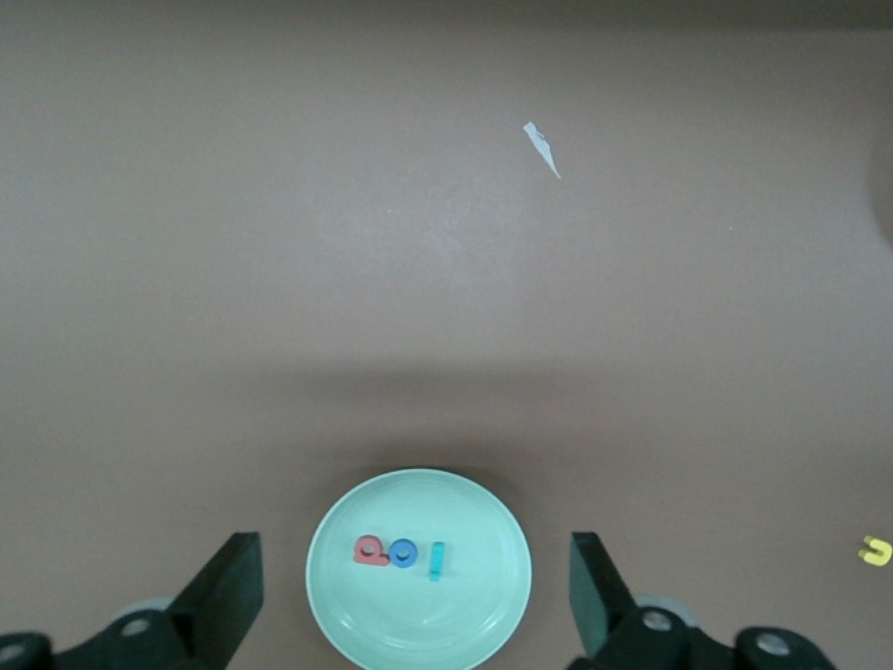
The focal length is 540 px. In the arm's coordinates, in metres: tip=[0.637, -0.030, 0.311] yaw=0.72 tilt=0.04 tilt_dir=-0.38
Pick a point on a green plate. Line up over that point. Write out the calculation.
Green plate: pixel (392, 617)
Where the gripper would land: (432, 366)
Gap right in the image ~ -0.044 m
Gap up in the image ~ -0.233 m
Image right, in the arm's axes = (cos(yaw), sin(yaw)) = (cos(0.72), sin(0.72)) = (0.752, 0.659)
Image up, in the arm's axes = (-sin(yaw), cos(yaw)) = (-0.659, 0.752)
Move = gap right * image right + gap up * image up = -0.044 * (0.752, 0.659) + (-0.233) * (-0.659, 0.752) = (0.120, -0.204) m
Target = tip + move = (0.637, -0.030) + (0.120, -0.204) = (0.757, -0.234) m
Distance to move = sqrt(0.120**2 + (-0.204)**2) = 0.237 m
Lined up already (within 0.02 m)? 0.237 >= 0.02, so no
